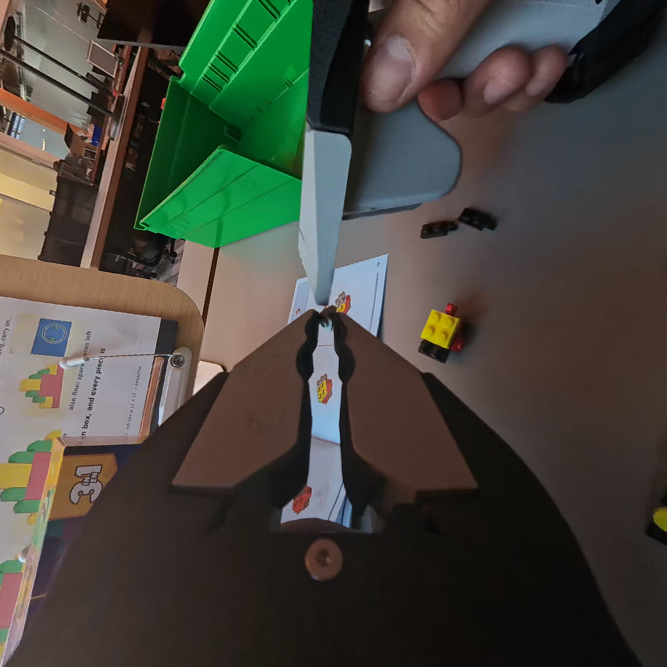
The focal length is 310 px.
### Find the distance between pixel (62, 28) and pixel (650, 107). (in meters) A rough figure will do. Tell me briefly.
Approximately 7.50 m.

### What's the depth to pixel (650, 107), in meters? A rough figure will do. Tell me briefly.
It's 0.13 m away.

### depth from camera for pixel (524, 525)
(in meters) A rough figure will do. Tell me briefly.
0.06 m or so.

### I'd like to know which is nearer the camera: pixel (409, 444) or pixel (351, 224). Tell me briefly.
Pixel (409, 444) is the nearer one.

